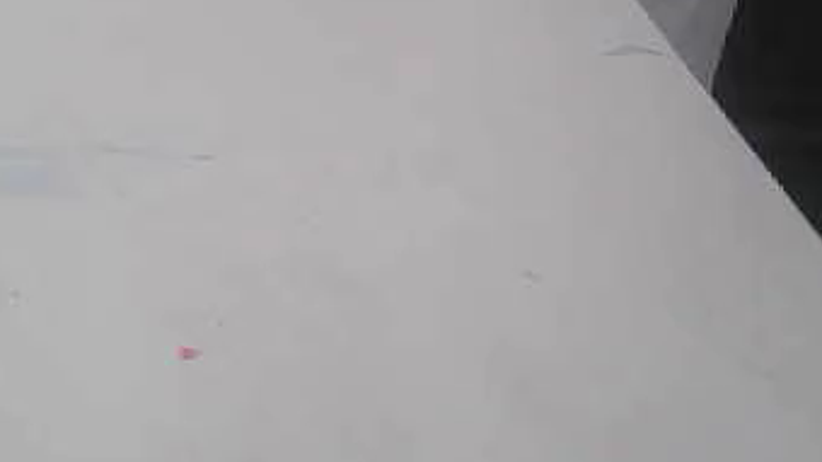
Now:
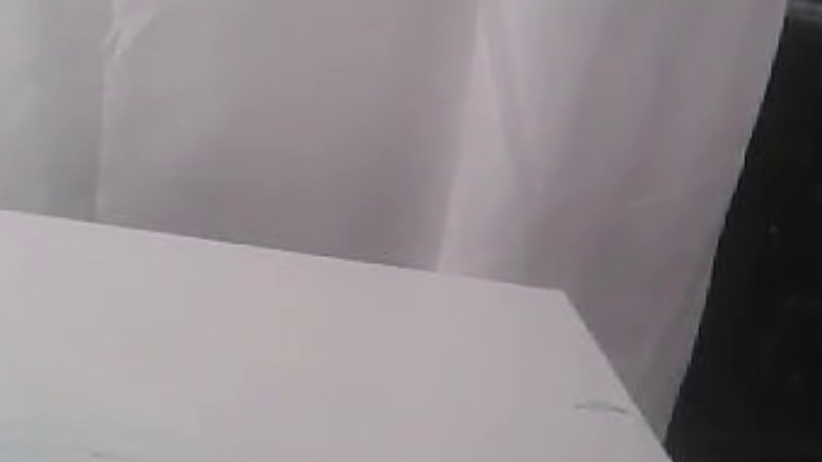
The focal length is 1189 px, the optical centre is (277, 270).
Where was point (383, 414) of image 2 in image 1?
[402, 84]
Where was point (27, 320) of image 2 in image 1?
[20, 25]
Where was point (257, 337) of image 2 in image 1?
[264, 20]
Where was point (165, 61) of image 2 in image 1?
out of view
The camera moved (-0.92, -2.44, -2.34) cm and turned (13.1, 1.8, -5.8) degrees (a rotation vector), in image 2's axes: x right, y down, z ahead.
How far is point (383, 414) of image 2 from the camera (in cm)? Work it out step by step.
Match in image 1: (402, 84)
Lens distortion: small
Corrected for the turn = (402, 84) rotated by (-13.1, -1.8, 5.8) degrees = (368, 369)
Shift in y = 369 - 414 = -45 px
Pixels from centre = 369 - 270 = 99 px
Depth = (focal length * move down - pixels from centre * move ahead) / shift = (1189 * (-2.44) - 99 * (-2.34)) / (-45) = (-2901.16 - (-231.66)) / (-45) = -2669.5 / (-45) = 59.3 cm
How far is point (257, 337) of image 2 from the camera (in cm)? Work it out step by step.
Match in image 1: (264, 20)
Lens distortion: small
Corrected for the turn = (264, 20) rotated by (-13.1, -1.8, 5.8) degrees = (238, 293)
Shift in y = 293 - 337 = -44 px
Pixels from centre = 293 - 270 = 23 px
Depth = (focal length * move down - pixels from centre * move ahead) / shift = (1189 * (-2.44) - 23 * (-2.34)) / (-44) = (-2901.16 - (-53.82)) / (-44) = -2847.34 / (-44) = 64.7 cm
